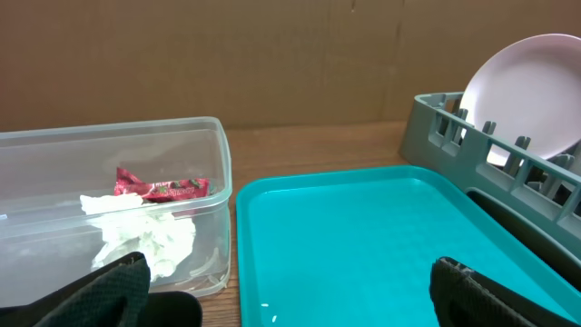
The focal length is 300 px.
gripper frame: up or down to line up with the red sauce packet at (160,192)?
The gripper should go down.

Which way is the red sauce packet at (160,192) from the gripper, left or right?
Should be left.

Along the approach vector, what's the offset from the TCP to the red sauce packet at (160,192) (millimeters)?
That'd be 223 millimeters.

